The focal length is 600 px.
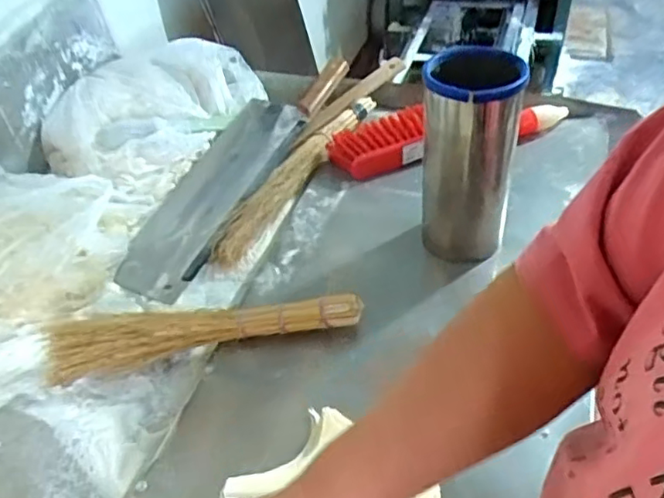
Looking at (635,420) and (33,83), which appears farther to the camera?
(33,83)

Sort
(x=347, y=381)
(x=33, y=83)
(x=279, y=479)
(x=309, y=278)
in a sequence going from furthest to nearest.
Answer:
(x=33, y=83), (x=309, y=278), (x=347, y=381), (x=279, y=479)

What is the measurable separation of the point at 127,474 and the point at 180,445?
62 millimetres

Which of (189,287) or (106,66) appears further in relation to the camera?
(106,66)

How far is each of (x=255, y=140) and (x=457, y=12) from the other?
60.85 inches

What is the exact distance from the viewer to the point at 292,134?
31.49 inches

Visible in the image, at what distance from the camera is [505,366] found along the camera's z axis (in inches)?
13.18

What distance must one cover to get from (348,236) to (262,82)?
0.326 metres

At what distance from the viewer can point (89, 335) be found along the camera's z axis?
58.7 centimetres

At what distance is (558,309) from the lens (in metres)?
0.330

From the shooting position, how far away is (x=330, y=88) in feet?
2.796

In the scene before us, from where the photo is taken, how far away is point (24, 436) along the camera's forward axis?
0.566m

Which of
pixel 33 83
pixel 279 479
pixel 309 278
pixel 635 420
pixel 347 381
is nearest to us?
pixel 635 420

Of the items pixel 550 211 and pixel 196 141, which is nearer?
pixel 550 211

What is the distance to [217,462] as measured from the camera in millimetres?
496

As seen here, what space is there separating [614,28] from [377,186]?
2135mm

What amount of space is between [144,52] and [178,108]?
0.368 ft

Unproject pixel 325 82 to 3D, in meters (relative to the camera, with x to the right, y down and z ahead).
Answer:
(-0.010, -0.233, 0.844)

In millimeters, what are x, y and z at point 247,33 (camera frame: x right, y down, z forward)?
(-192, -490, 1369)

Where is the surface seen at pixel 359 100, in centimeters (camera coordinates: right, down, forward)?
(3.7, -20.4, 83.4)

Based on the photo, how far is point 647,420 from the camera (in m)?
0.229

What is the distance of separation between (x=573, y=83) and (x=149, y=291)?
189.3 cm

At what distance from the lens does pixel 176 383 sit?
59.0 centimetres
